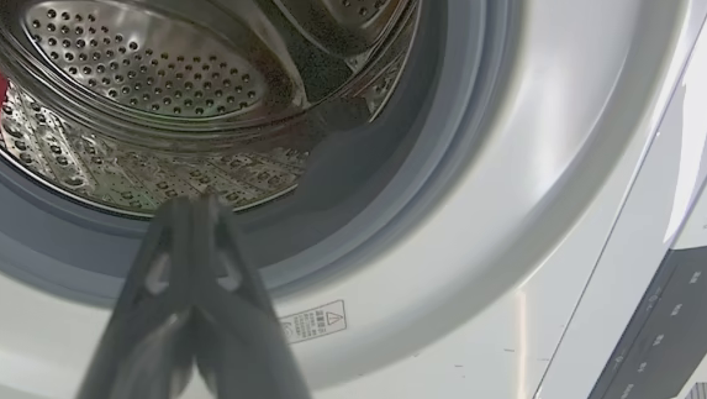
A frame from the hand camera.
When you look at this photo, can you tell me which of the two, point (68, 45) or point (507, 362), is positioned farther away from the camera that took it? point (68, 45)
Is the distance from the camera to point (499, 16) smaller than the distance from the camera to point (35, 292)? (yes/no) yes
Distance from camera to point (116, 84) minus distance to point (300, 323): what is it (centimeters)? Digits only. 26.0
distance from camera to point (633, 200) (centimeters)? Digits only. 36.7
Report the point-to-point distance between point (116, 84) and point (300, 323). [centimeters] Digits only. 41.2
